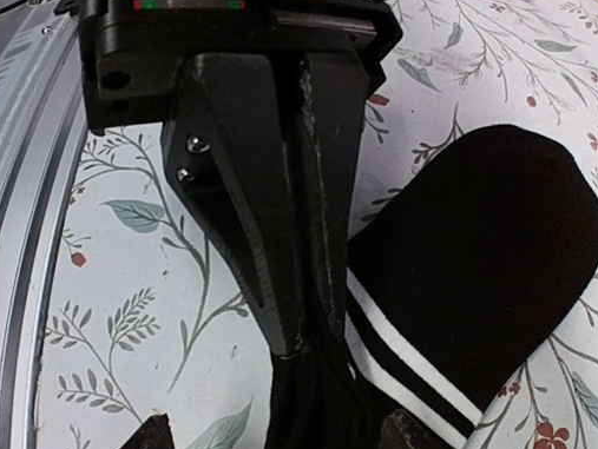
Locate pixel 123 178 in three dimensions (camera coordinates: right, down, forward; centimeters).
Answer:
(-8.2, -2.2, 17.4)

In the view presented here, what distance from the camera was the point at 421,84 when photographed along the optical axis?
0.628 ft

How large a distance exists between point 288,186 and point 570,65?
21.8cm

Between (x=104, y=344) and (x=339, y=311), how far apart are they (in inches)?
3.57

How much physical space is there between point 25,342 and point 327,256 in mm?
131

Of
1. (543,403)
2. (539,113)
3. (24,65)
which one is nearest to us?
(543,403)

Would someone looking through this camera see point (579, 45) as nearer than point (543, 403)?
No

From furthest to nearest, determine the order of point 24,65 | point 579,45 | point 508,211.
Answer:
point 24,65 → point 579,45 → point 508,211

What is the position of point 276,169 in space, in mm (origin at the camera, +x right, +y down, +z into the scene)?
(-5, -13, 95)

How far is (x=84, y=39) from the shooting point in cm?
8.4

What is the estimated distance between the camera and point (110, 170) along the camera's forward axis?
0.178 m

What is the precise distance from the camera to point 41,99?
0.217 meters

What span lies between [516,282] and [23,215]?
22.1 cm

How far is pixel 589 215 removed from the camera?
13.7 centimetres

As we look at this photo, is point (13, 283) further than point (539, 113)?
No

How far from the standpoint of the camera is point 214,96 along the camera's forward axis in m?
0.088

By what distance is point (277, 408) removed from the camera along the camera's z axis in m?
0.100

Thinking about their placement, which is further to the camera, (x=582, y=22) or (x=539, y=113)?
(x=582, y=22)

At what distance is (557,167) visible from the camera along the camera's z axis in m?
0.148

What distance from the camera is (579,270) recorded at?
0.420 ft

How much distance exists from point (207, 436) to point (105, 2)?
0.131 m

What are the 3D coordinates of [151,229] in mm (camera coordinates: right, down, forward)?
(-61, 2, 158)

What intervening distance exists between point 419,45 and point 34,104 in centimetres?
24.3
